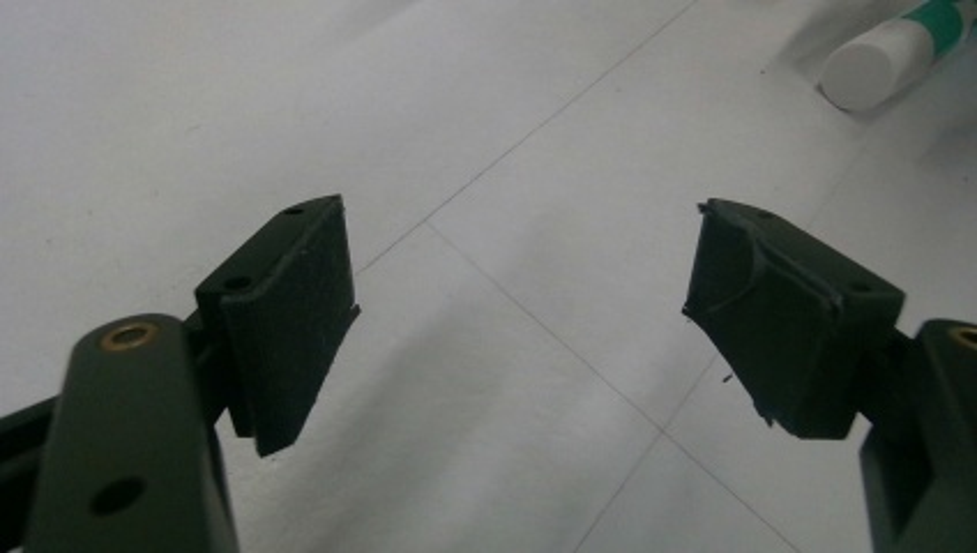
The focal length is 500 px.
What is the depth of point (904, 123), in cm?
19.6
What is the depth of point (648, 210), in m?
0.165
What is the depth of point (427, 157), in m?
0.166
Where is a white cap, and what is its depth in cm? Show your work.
Position in the image: (883, 61)
Edges: (859, 37), (895, 91)
Size in the image = sqrt((895 - 859)^2 + (91 - 37)^2) = 65 px
Actual size ≈ 2.4 cm
Distance = focal length * actual size / size in the image = 500 * 2.4 / 65 = 18.5 cm
